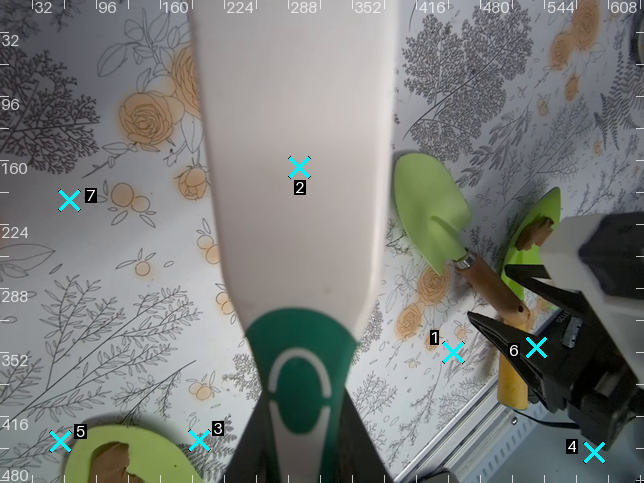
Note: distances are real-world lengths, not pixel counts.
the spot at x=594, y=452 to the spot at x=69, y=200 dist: 76 cm
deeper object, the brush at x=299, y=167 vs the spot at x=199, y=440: The spot at x=199, y=440
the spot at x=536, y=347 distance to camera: 21 cm
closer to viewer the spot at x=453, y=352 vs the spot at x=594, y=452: The spot at x=453, y=352
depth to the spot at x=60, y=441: 15 cm
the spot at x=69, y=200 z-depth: 14 cm
